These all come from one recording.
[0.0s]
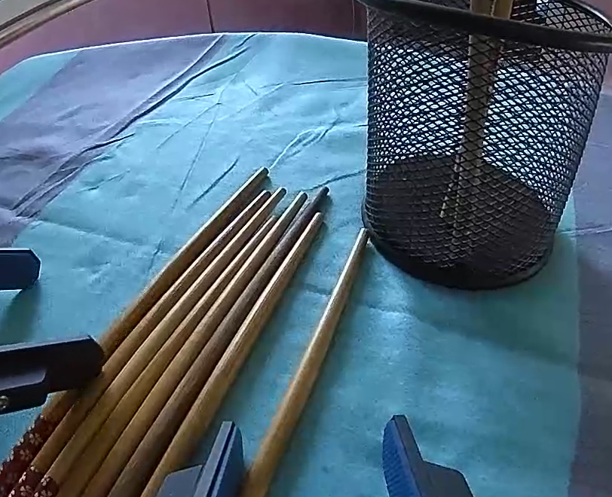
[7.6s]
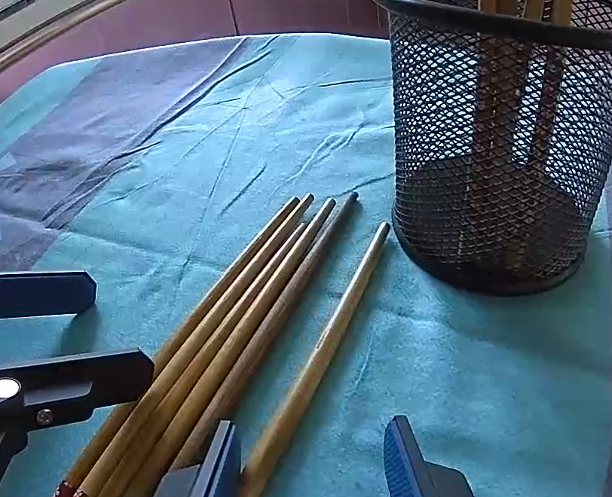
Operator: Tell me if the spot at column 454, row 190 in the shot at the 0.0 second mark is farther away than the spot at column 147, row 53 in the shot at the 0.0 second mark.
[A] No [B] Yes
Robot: [A] No
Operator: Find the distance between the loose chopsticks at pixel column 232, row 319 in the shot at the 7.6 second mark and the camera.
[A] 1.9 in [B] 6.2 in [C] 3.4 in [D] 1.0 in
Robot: [B] 6.2 in
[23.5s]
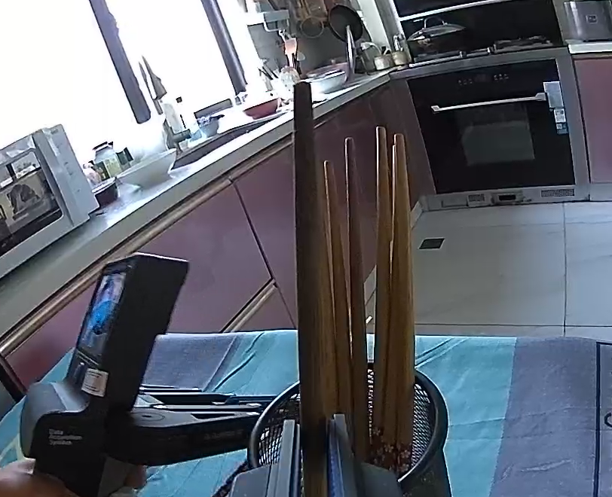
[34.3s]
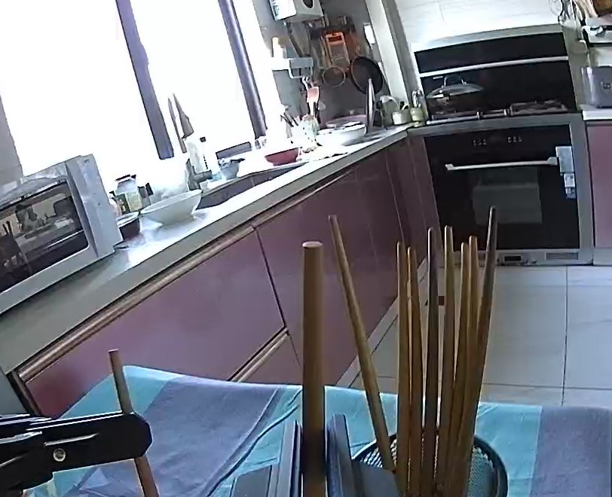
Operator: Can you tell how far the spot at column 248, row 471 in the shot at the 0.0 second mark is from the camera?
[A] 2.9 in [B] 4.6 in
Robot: [B] 4.6 in
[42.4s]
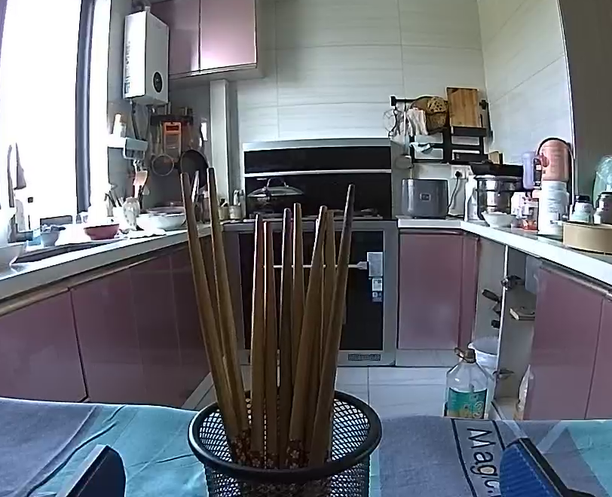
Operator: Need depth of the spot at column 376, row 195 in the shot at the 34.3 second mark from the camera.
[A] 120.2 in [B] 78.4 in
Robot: [B] 78.4 in
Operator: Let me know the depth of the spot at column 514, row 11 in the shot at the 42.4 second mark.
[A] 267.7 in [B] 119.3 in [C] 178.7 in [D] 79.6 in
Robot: [D] 79.6 in
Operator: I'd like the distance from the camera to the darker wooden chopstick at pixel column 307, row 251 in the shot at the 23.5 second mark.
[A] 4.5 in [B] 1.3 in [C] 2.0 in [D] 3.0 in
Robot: [A] 4.5 in
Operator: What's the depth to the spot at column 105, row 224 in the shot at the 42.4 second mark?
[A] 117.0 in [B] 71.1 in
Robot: [B] 71.1 in
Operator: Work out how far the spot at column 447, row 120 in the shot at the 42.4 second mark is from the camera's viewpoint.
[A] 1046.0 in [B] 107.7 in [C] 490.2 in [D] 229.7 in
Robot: [B] 107.7 in
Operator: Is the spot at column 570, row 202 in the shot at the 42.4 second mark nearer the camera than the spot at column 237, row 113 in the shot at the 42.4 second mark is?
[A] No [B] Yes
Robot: [B] Yes
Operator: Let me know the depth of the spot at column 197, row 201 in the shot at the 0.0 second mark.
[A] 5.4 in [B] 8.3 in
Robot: [B] 8.3 in
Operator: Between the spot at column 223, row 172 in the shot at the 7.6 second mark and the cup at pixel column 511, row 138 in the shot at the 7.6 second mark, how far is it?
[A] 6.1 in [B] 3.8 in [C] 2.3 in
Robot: [A] 6.1 in
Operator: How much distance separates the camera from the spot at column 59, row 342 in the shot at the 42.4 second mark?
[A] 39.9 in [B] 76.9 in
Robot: [A] 39.9 in
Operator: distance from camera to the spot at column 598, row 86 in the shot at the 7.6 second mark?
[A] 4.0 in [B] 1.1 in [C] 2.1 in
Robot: [A] 4.0 in
